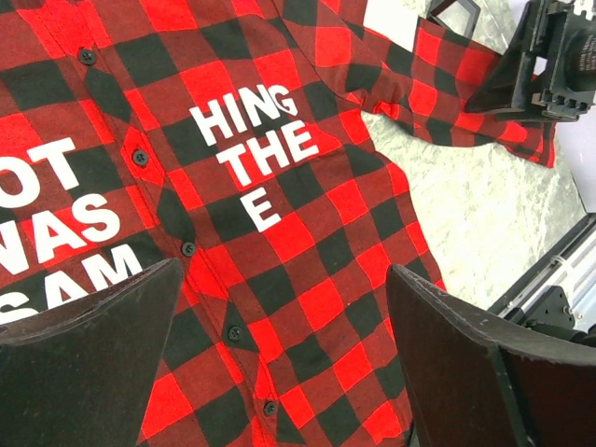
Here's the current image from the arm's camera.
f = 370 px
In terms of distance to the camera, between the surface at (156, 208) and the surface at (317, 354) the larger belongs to the surface at (317, 354).
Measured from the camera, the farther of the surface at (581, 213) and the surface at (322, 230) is the surface at (581, 213).
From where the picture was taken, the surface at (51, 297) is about 259 mm away.
